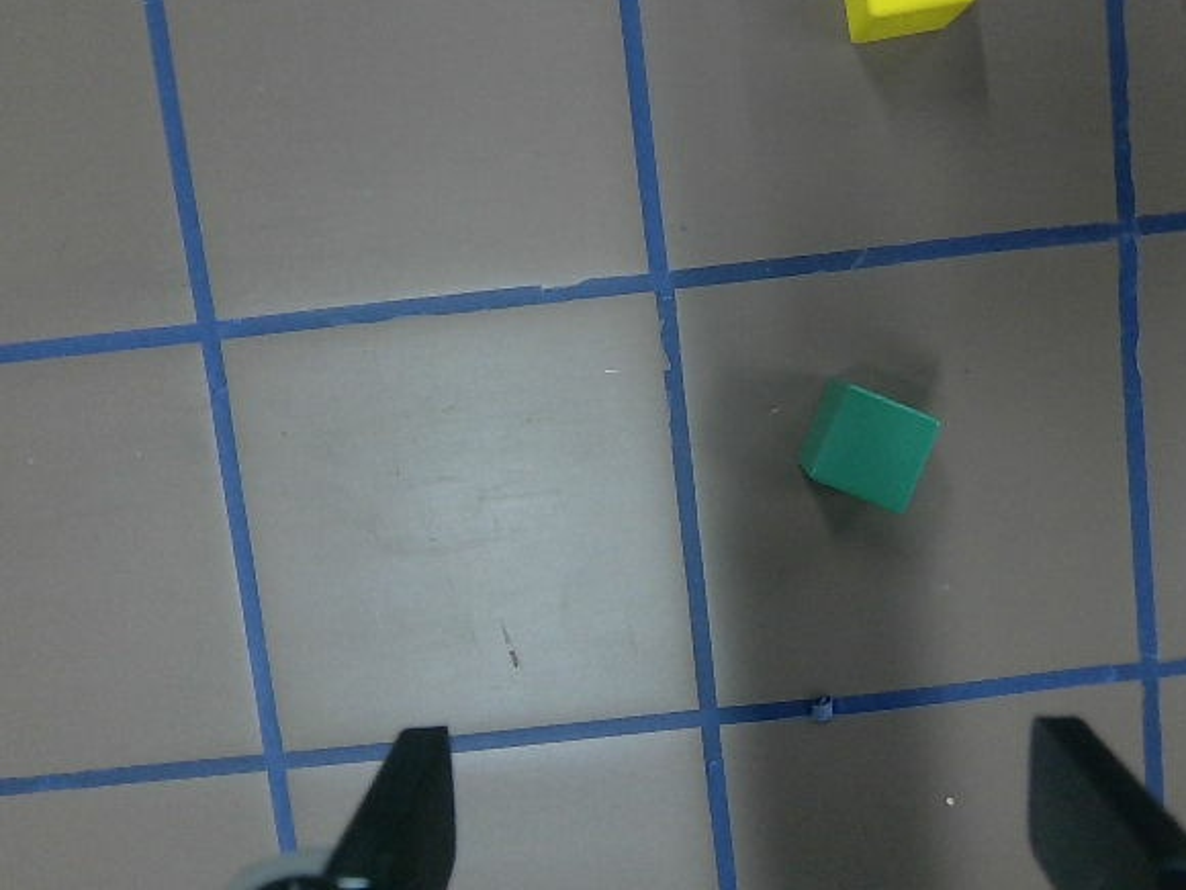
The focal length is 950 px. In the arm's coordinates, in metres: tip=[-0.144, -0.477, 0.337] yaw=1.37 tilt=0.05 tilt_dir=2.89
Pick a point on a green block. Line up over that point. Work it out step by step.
Green block: pixel (870, 445)
Spot straight below the gripper: (687, 469)
Error right in the image: about 0.085 m
Error up in the image: about 0.016 m
Image right, in the arm's axes = (cos(yaw), sin(yaw)) = (cos(1.37), sin(1.37)) = (0.199, 0.980)
Image up, in the arm's axes = (-sin(yaw), cos(yaw)) = (-0.980, 0.199)
Move = error right * image right + error up * image up = 0.085 * (0.199, 0.980) + 0.016 * (-0.980, 0.199) = (0.001, 0.086) m
Goal = tip + move = (-0.144, -0.477) + (0.001, 0.086) = (-0.143, -0.391) m
Distance to move = sqrt(0.001^2 + 0.086^2) = 0.086 m
Lined up to begin with (within 0.02 m)? 0.086 >= 0.02, so no
